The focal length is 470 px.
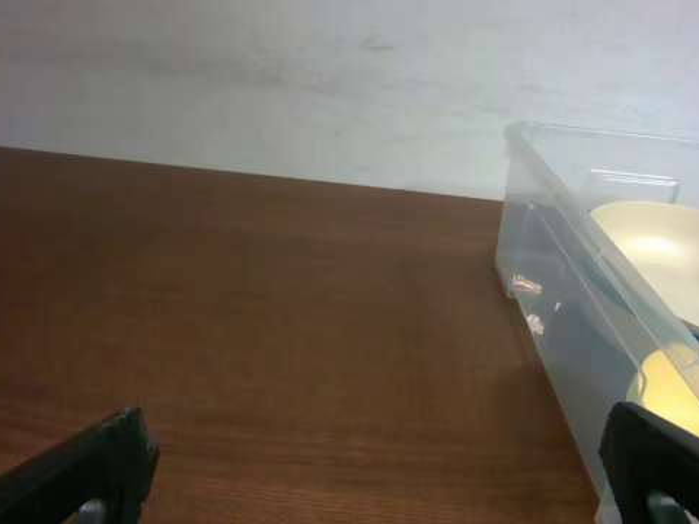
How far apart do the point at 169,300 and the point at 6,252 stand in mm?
169

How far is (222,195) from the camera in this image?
1.870 ft

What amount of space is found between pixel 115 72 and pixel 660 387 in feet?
2.078

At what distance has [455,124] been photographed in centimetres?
57.0

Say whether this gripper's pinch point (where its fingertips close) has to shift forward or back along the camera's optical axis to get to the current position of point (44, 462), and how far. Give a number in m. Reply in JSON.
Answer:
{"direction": "back", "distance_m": 0.023}

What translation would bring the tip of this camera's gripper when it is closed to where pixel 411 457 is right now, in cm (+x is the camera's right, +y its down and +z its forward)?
(3.2, 8.4, 18.6)

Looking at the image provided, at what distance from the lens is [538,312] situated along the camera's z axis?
367 mm

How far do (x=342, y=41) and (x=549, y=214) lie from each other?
0.338 meters

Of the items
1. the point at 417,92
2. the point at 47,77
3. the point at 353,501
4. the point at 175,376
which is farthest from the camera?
the point at 47,77

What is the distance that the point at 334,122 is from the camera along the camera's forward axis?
58.6 cm

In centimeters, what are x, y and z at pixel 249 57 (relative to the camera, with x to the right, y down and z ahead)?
(-11.5, -23.8, 55.7)

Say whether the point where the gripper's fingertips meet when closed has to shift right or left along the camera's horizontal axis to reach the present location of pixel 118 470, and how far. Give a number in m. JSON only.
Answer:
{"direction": "left", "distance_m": 0.047}

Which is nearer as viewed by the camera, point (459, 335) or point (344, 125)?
point (459, 335)

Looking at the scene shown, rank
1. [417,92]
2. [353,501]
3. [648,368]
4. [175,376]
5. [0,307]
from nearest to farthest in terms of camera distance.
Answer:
[648,368] < [353,501] < [175,376] < [0,307] < [417,92]

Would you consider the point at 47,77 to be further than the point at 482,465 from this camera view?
Yes

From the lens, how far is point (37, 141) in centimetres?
64.2

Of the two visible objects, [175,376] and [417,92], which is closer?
[175,376]

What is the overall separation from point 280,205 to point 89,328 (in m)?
0.253

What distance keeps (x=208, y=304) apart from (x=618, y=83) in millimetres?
506

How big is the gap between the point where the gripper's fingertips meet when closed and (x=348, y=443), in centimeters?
20.8

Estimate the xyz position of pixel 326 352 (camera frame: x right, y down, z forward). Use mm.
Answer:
(-16, 68, 355)

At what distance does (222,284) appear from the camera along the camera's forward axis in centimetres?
41.9

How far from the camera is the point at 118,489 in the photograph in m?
0.086

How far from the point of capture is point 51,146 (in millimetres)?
643

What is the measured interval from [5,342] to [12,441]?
0.308ft

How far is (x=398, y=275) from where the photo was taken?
447 mm

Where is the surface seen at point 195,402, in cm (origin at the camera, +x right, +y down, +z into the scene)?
(-9.8, 9.0, 30.9)
